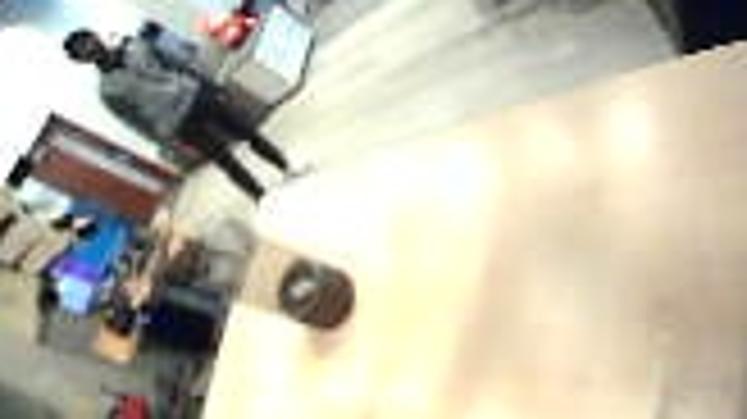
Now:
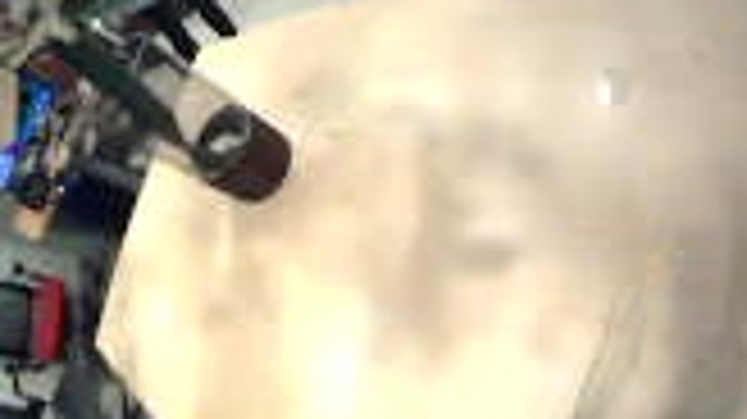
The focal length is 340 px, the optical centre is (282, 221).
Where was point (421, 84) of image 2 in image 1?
[447, 221]
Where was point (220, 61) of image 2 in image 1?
[283, 208]
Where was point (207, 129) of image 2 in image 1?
[286, 279]
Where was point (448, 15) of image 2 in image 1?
[460, 158]
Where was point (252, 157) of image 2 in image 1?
[325, 297]
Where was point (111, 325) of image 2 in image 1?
out of view
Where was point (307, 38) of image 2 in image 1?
[353, 186]
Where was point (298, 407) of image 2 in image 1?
out of view
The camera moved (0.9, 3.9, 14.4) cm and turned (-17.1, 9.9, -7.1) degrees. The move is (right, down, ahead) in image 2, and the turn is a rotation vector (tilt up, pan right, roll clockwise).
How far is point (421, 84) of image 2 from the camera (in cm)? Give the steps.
Match in image 1: (447, 221)
Lens distortion: too large to triangulate
Depth ≈ 37.7 cm
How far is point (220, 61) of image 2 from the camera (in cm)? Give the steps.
Match in image 1: (283, 208)
Lens distortion: too large to triangulate
Depth ≈ 69.7 cm
